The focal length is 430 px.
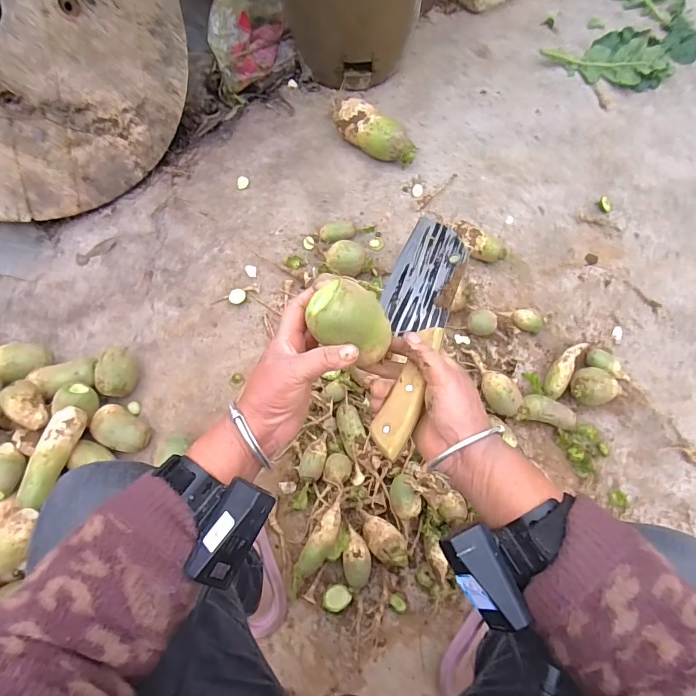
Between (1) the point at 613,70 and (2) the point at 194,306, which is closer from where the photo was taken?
(2) the point at 194,306

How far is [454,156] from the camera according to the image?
3.551 feet

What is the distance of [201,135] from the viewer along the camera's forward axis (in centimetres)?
108.3

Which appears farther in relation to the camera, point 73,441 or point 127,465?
point 73,441

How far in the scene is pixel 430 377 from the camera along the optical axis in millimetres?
353

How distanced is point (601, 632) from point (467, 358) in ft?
2.015

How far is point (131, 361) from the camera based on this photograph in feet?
2.636

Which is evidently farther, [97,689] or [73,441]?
[73,441]

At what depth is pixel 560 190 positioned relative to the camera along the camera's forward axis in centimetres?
103.5

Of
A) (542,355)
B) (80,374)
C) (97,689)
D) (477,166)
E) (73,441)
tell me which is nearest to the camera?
(97,689)

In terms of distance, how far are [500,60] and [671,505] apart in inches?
47.54

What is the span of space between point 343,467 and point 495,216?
0.659 m

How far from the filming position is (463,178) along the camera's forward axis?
41.87 inches

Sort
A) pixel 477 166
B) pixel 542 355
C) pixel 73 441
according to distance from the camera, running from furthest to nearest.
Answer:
pixel 477 166
pixel 542 355
pixel 73 441

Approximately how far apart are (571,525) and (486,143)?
1.033 metres

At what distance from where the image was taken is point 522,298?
91.0 centimetres

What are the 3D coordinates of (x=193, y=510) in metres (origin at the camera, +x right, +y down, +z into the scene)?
(-0.111, 0.116, 0.311)

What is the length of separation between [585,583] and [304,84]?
1264mm

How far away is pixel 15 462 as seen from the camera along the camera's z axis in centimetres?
68.8

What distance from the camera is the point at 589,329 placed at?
88.6cm

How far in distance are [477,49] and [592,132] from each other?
45.5cm

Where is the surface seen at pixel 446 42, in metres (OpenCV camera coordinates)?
(0.293, -0.914, 1.295)

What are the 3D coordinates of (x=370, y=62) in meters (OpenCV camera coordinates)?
(0.057, -0.705, 1.070)
